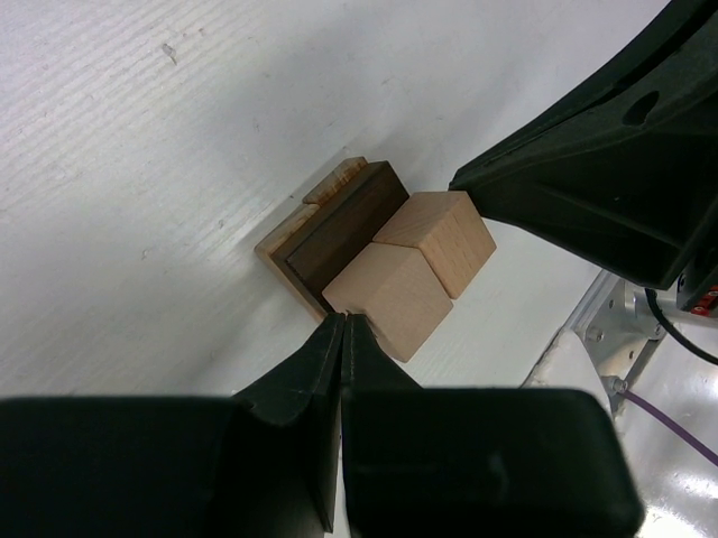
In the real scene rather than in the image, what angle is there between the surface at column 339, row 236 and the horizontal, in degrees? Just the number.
1

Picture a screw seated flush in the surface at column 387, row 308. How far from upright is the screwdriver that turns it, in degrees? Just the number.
5

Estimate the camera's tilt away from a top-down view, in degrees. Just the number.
34

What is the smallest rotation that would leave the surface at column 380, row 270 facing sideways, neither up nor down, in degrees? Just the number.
5

